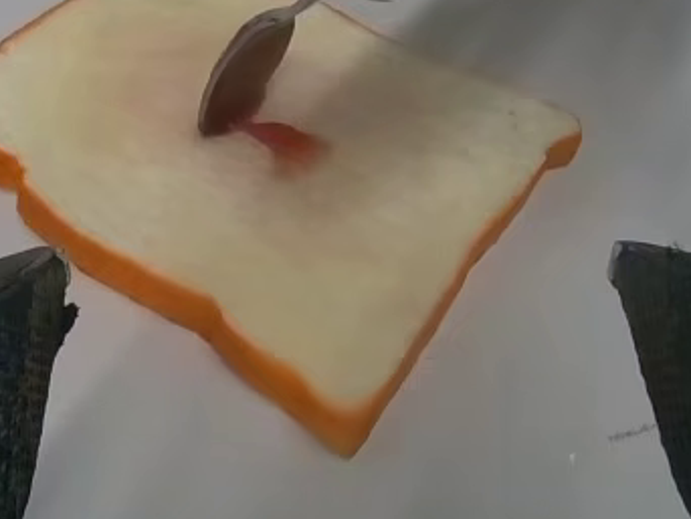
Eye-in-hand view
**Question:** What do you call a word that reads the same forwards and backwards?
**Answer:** It's called a palindrome, like "level".

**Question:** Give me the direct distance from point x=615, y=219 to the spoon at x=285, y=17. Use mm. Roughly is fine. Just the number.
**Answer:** 96

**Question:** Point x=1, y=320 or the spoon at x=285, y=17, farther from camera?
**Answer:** spoon at x=285, y=17

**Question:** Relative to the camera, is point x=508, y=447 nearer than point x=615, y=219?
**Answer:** Yes

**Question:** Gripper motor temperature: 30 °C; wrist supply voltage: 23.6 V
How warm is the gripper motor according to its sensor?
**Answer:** 30 °C

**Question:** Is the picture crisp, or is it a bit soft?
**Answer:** A bit soft and blurry

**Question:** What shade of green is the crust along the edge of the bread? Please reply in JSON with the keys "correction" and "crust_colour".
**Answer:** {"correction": "The crust isn't green", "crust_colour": "orange-brown"}

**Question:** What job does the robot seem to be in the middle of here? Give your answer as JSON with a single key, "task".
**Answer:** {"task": "spreading something red, perhaps jam or sauce, with a spoon"}

